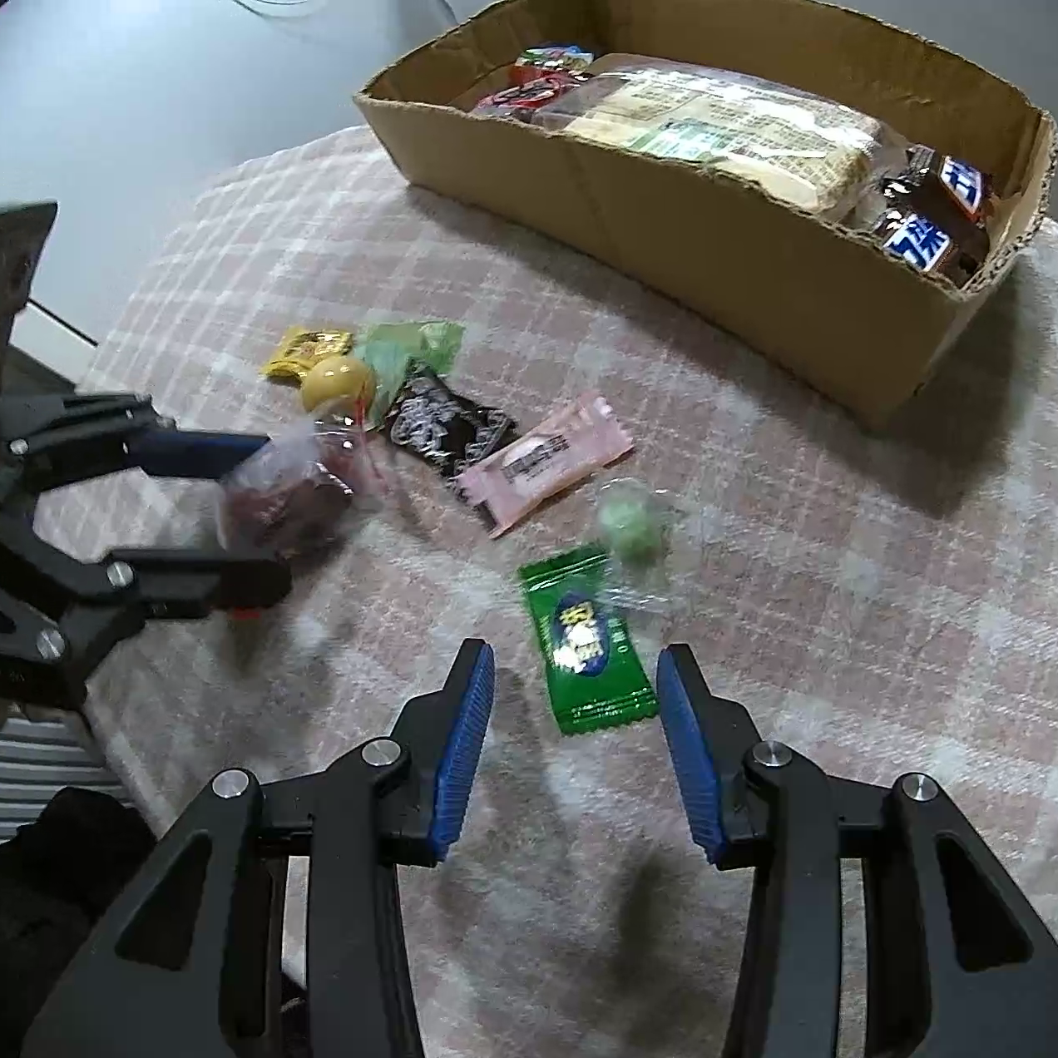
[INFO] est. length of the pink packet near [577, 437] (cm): 5
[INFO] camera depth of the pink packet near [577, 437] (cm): 15
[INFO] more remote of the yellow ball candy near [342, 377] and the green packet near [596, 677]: yellow ball candy
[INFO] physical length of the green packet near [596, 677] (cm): 5
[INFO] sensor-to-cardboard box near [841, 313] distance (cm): 10
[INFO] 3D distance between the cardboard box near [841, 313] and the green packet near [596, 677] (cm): 10
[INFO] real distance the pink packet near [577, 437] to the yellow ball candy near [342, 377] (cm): 8
